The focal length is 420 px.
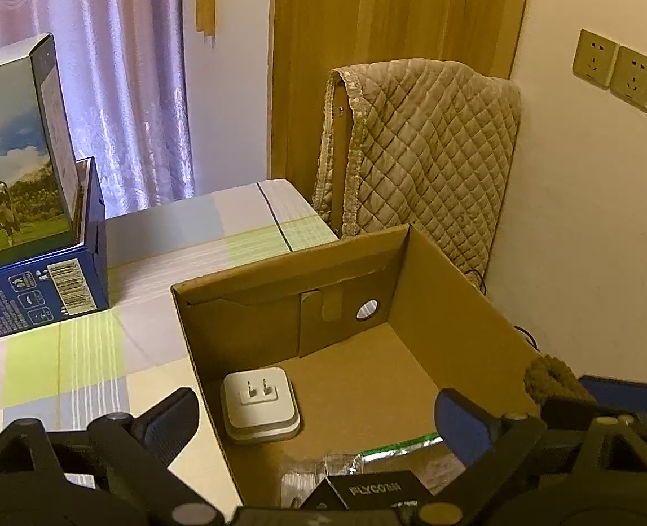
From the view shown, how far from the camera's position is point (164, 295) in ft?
1.502

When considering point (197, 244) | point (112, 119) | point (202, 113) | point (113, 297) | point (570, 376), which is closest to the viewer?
point (570, 376)

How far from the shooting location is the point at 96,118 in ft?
3.797

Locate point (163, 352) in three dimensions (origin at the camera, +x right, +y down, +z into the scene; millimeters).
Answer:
(-162, 89, 398)

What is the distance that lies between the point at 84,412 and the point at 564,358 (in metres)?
0.868

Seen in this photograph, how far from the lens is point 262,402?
1.092ft

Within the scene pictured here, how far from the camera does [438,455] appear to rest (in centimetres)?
29.6

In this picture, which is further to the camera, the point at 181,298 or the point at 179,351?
the point at 179,351

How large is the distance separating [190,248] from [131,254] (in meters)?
0.079

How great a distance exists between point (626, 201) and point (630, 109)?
162 millimetres

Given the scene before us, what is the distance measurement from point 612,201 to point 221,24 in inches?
31.62

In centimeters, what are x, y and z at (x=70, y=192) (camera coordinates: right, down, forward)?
(-26.1, -7.7, 37.7)

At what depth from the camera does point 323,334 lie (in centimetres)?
40.0

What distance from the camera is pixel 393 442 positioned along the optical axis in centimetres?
34.4

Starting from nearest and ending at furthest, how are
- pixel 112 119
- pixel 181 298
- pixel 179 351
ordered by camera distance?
pixel 181 298, pixel 179 351, pixel 112 119

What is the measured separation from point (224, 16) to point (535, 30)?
596 millimetres

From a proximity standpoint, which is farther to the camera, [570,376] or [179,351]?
[179,351]

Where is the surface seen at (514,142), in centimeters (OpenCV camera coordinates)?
(39.3, -25.4, 78.6)

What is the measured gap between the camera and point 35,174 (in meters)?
0.312

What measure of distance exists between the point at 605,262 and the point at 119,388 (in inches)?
31.01

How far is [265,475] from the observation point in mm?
311

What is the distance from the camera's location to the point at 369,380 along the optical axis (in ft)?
1.290

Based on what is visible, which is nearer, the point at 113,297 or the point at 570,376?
the point at 570,376
